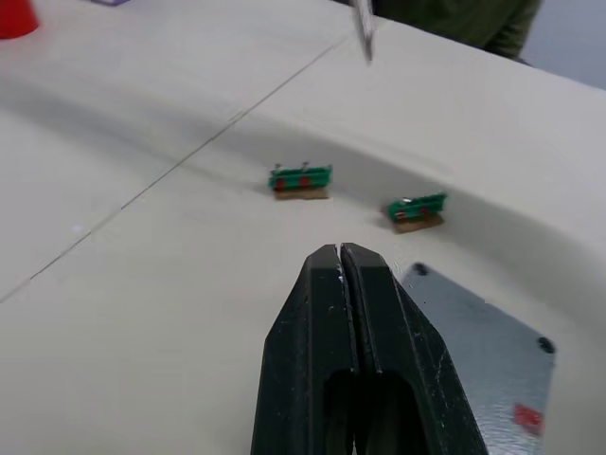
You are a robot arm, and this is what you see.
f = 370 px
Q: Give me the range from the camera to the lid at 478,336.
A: 163 millimeters
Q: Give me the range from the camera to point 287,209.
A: 278 millimeters
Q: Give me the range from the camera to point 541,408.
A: 144 millimeters
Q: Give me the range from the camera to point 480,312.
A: 172 millimeters
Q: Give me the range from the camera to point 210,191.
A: 281 millimeters
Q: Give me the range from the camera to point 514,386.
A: 148 millimeters
